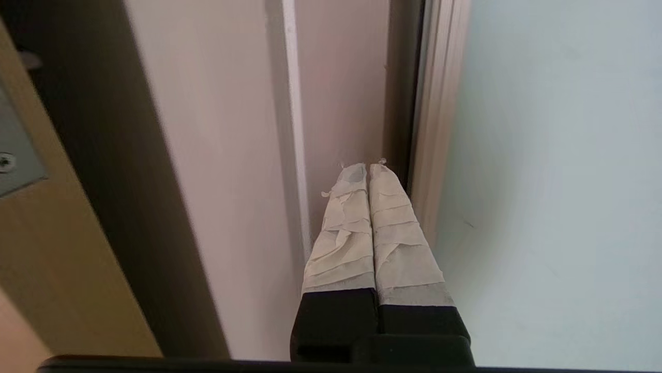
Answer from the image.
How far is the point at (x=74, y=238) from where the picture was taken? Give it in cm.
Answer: 17.8 cm
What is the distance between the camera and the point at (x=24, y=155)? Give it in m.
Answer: 0.150 m
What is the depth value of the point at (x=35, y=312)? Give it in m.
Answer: 0.164 m
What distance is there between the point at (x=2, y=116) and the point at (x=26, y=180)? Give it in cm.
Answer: 2.9 cm
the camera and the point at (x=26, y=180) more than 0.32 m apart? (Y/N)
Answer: N
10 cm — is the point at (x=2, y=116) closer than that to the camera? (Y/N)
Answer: N
